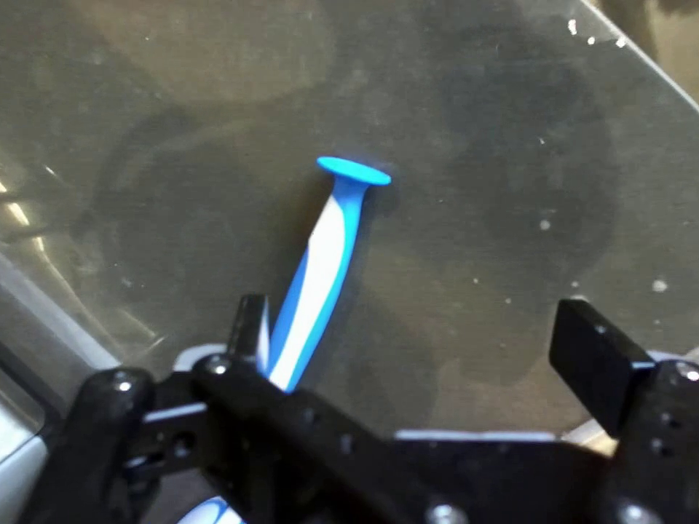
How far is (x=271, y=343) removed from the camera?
0.23 metres

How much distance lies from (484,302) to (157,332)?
163mm

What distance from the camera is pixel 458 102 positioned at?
0.699ft

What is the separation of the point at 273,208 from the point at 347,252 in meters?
0.04

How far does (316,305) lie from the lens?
22.2 cm

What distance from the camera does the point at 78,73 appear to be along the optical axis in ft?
0.79

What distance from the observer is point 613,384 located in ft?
0.44

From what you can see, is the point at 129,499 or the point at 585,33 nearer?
the point at 129,499

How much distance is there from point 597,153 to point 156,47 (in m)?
0.19

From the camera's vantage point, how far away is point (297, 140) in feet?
0.75

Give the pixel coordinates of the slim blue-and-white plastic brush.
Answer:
(316,284)

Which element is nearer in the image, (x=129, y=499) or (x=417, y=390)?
(x=129, y=499)

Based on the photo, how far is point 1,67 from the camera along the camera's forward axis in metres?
0.25

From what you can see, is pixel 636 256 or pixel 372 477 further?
pixel 636 256

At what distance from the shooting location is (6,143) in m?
0.26

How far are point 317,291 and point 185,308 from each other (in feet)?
0.27

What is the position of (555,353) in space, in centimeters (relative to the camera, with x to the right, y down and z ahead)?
(6.2, 2.8, 16.6)

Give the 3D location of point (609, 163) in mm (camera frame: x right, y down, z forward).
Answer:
(98, -37, 209)
